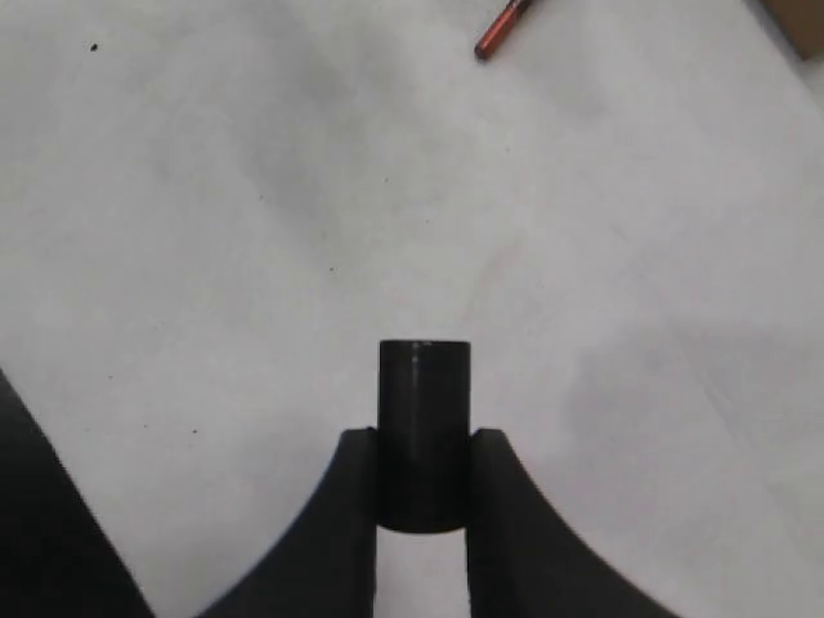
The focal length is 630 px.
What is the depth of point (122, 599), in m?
0.306
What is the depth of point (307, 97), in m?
0.328
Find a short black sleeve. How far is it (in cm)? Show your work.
Location: (424, 386)
Opposite edges: (423, 340), (423, 533)
Span in the image = 533 − 340 = 193 px
Actual span ≈ 3.3 cm
Distance from the camera = focal length × actual span ÷ span in the image = 630 × 3.3 ÷ 193 = 10.8 cm
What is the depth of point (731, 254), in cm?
34.7
